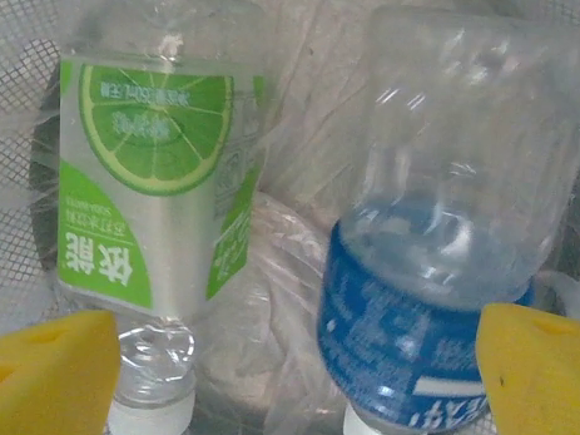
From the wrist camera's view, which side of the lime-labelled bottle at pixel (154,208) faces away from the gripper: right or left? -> left
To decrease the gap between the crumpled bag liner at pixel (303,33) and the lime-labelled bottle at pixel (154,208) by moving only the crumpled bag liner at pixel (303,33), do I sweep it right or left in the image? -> left
